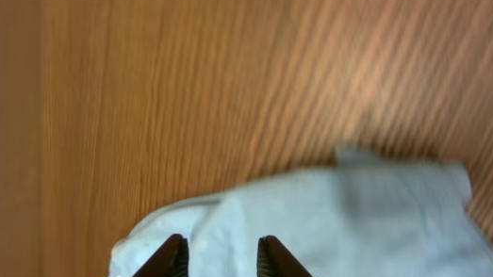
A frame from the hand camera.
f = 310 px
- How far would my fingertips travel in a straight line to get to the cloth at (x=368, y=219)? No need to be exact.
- Roughly 13 cm.
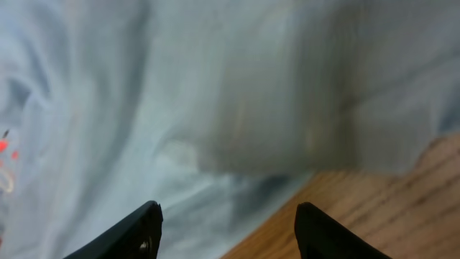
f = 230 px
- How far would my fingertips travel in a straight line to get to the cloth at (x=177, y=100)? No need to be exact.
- Roughly 8 cm.
